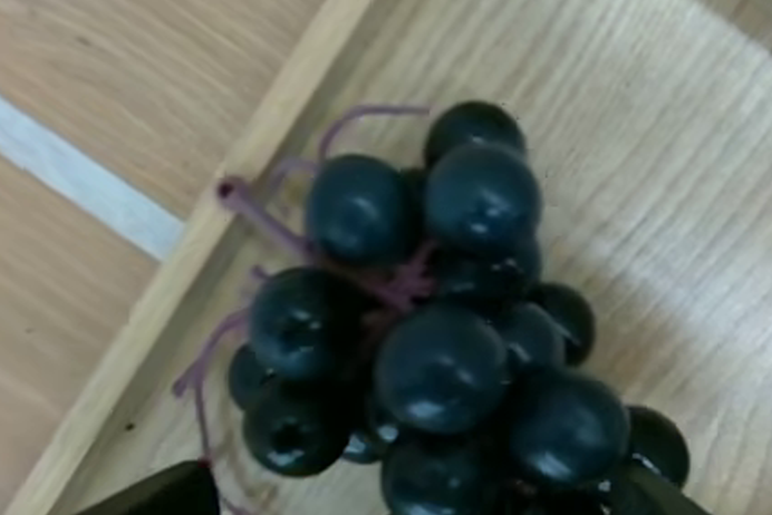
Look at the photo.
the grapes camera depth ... 0.111m.
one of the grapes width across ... 0.021m.
